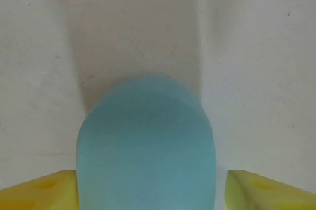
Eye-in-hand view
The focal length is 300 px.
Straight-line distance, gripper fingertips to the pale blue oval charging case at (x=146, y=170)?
1.6 centimeters.

